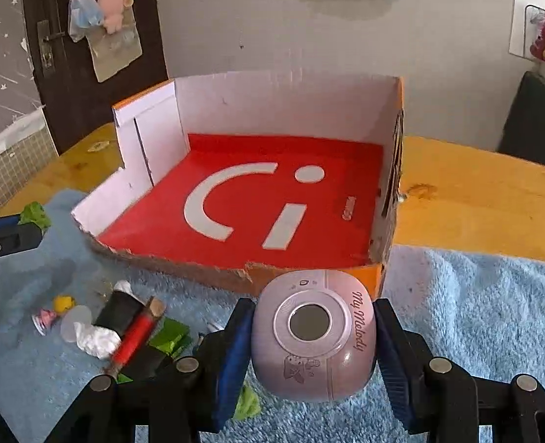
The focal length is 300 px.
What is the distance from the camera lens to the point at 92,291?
0.758 feet

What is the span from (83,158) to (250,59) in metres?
1.095

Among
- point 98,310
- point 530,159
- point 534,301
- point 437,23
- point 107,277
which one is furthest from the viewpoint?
point 437,23

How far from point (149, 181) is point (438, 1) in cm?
119.9

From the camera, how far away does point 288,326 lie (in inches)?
3.71

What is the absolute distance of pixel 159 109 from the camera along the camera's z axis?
334mm

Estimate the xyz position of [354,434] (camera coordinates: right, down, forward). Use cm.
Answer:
(4.0, 11.4, 12.9)

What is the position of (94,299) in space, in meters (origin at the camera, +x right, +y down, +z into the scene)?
(-0.156, 0.064, 0.223)

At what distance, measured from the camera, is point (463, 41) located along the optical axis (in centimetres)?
86.0

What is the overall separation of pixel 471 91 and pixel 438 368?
52.21 inches

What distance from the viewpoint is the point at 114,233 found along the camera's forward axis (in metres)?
0.280

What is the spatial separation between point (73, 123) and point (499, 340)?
4.937 feet

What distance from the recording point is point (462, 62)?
917 millimetres

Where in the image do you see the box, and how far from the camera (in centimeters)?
(289,108), 32.6 centimeters

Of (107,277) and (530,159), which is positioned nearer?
(107,277)

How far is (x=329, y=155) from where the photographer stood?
0.339m

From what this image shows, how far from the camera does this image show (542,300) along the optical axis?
6.28 inches

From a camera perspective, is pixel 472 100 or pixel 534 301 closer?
pixel 534 301
